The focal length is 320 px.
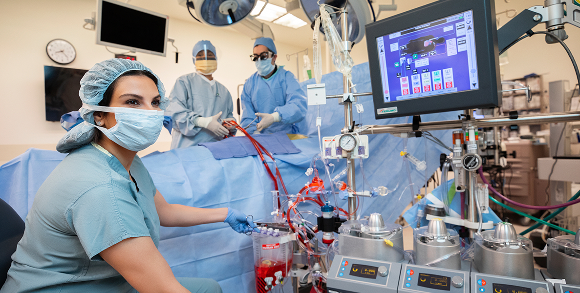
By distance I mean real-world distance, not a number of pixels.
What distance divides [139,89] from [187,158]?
750mm

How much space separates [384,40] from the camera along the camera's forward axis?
122 centimetres

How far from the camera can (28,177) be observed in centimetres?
129

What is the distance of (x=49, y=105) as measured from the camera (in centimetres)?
357

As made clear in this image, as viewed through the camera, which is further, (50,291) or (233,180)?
(233,180)

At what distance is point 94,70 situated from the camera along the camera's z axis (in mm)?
916

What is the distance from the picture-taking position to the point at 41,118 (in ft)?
11.7

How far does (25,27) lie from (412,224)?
4.28m

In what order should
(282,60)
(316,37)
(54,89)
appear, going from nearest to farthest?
(316,37) → (54,89) → (282,60)

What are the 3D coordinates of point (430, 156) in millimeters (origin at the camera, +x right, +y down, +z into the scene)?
(893, 64, 2041)

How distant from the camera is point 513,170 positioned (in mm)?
4148

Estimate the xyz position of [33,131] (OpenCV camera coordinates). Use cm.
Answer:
(-282, -17, 354)

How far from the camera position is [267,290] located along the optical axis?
143 cm

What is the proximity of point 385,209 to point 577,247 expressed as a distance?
1183 mm

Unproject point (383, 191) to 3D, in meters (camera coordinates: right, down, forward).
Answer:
(0.40, 0.19, 1.38)

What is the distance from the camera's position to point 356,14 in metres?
1.72

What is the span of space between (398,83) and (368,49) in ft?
0.61

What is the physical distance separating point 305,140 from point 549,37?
1428mm

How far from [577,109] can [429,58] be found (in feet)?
12.7

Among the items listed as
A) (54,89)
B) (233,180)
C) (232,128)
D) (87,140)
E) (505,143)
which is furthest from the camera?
(505,143)

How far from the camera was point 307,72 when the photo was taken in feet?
10.1

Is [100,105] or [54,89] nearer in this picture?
[100,105]

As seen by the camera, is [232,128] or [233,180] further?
[232,128]
